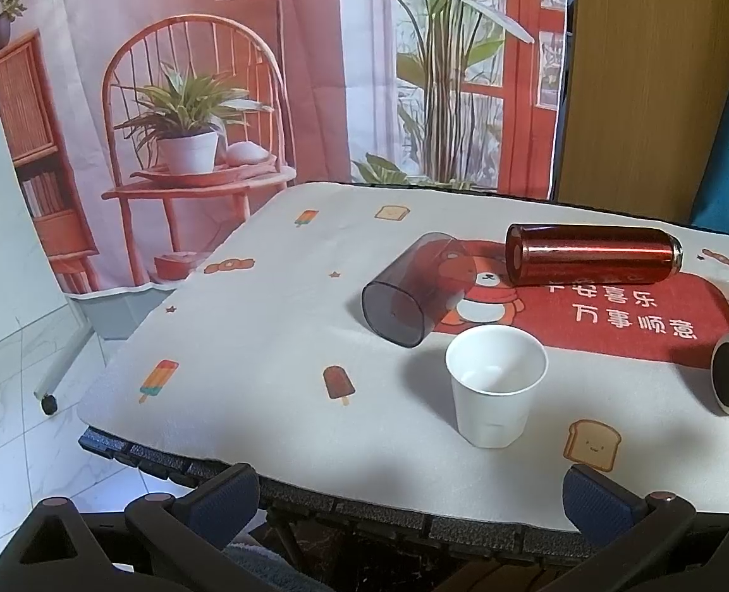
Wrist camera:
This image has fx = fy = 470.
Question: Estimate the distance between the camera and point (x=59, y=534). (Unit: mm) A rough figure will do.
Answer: 75 millimetres

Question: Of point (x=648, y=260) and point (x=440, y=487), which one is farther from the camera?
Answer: point (x=648, y=260)

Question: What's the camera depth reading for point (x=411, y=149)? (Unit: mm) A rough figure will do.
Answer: 861 millimetres

